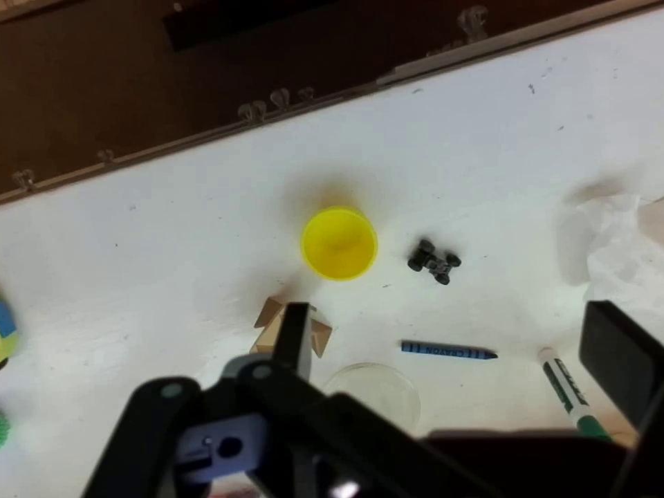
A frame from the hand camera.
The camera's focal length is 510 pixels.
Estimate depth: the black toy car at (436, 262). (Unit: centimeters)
Estimated at 40.8 centimeters.
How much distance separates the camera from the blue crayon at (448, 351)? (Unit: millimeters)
Its depth is about 445 millimeters.
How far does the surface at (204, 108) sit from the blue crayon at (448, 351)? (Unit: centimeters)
101.9 centimeters
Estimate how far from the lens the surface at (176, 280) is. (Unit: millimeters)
447 millimeters or so.
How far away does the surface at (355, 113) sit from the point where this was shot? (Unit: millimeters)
About 384 millimeters from the camera.
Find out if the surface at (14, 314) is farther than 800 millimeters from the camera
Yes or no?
no
